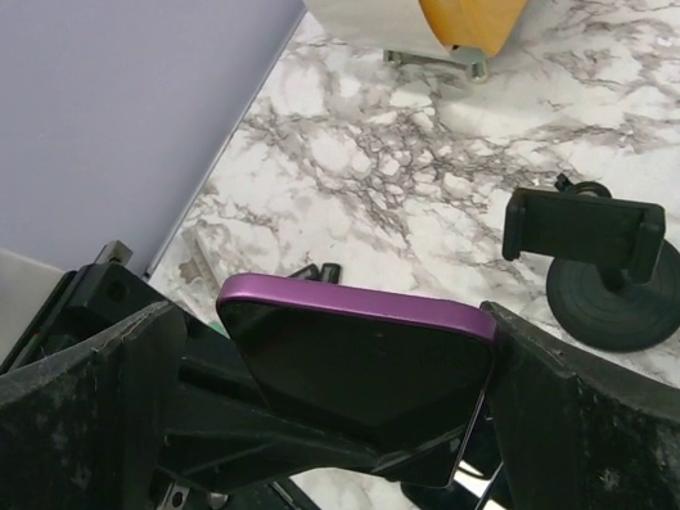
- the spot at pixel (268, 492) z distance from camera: 55.4 cm
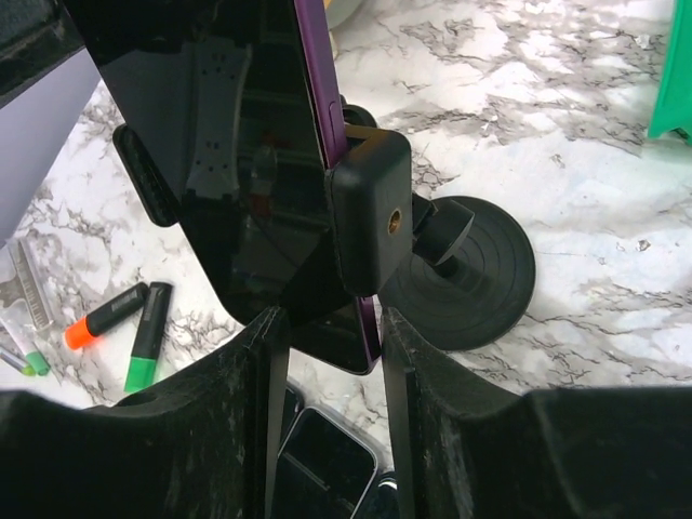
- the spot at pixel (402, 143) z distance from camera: 10.0 cm
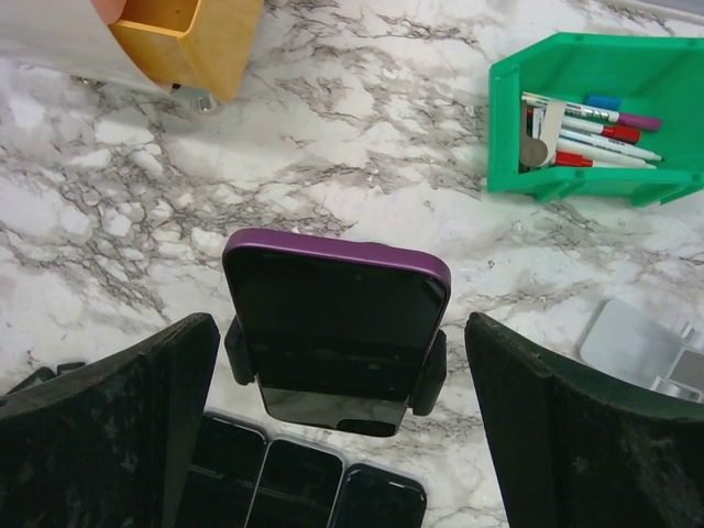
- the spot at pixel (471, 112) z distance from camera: 41.8 cm
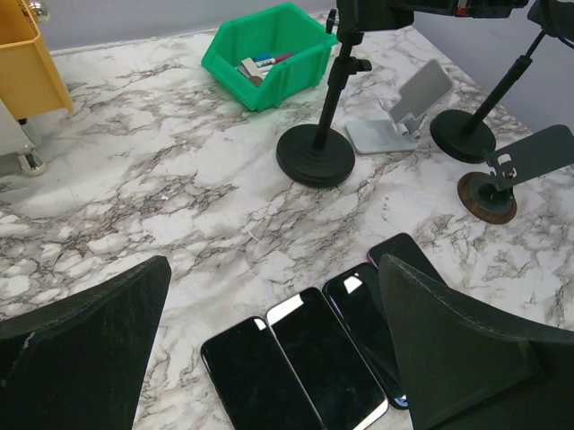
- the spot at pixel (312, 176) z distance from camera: 47.2 cm
